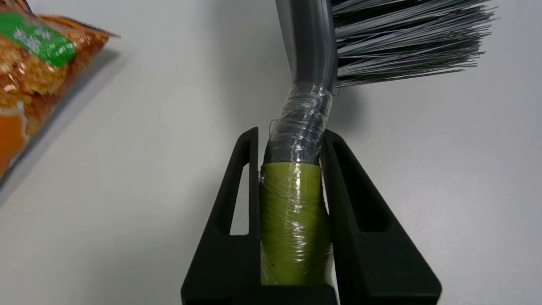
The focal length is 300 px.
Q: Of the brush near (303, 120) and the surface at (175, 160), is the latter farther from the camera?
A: yes
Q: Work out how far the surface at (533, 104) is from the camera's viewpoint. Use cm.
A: Approximately 19.1 centimeters.
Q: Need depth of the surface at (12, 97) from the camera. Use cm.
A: Around 17.7 centimeters.
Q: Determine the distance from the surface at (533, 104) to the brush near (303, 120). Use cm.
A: Approximately 18.2 centimeters.
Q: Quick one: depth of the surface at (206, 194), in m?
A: I'd say 0.188 meters.
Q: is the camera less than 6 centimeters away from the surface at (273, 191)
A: no
